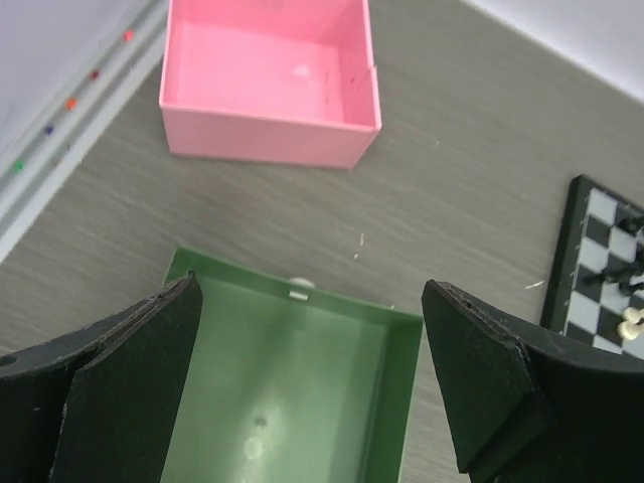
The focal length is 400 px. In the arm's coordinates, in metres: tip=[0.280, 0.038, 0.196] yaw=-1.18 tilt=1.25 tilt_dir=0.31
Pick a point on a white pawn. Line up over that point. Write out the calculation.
White pawn: at (629, 329)
Spot straight below the gripper: (260, 345)
Offset right in the image ≈ 0.351 m
Offset up in the image ≈ 0.020 m
Image right, in the arm's axes = (cos(yaw), sin(yaw)) = (cos(-1.18), sin(-1.18)) = (0.381, -0.925)
Image up, in the arm's axes = (-sin(yaw), cos(yaw)) = (0.925, 0.381)
Move = offset right * image right + offset up * image up = 0.351 * (0.381, -0.925) + 0.020 * (0.925, 0.381) = (0.152, -0.317) m
Goal = tip + move = (0.280, 0.038) + (0.152, -0.317) = (0.432, -0.279) m
Distance to move = sqrt(0.152^2 + (-0.317)^2) = 0.352 m
Lined up to begin with (within 0.02 m)? 0.352 >= 0.02, so no
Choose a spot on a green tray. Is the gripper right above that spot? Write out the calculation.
Green tray: at (300, 379)
Spot straight below the gripper: (260, 345)
Offset right in the image ≈ 0.033 m
Offset up in the image ≈ -0.025 m
Image right, in the arm's axes = (cos(yaw), sin(yaw)) = (cos(-1.18), sin(-1.18)) = (0.381, -0.925)
Image up, in the arm's axes = (-sin(yaw), cos(yaw)) = (0.925, 0.381)
Move = offset right * image right + offset up * image up = 0.033 * (0.381, -0.925) + (-0.025) * (0.925, 0.381) = (-0.011, -0.040) m
Goal = tip + move = (0.280, 0.038) + (-0.011, -0.040) = (0.269, -0.002) m
Distance to move = sqrt((-0.011)^2 + (-0.040)^2) = 0.041 m
Lined up (within 0.02 m)? 0.041 >= 0.02, so no
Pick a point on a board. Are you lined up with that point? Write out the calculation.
Board: at (585, 306)
Spot straight below the gripper: (260, 345)
Offset right in the image ≈ 0.310 m
Offset up in the image ≈ 0.041 m
Image right, in the arm's axes = (cos(yaw), sin(yaw)) = (cos(-1.18), sin(-1.18)) = (0.381, -0.925)
Image up, in the arm's axes = (-sin(yaw), cos(yaw)) = (0.925, 0.381)
Move = offset right * image right + offset up * image up = 0.310 * (0.381, -0.925) + 0.041 * (0.925, 0.381) = (0.156, -0.271) m
Goal = tip + move = (0.280, 0.038) + (0.156, -0.271) = (0.436, -0.233) m
Distance to move = sqrt(0.156^2 + (-0.271)^2) = 0.313 m
Lined up (within 0.02 m)? 0.313 >= 0.02, so no
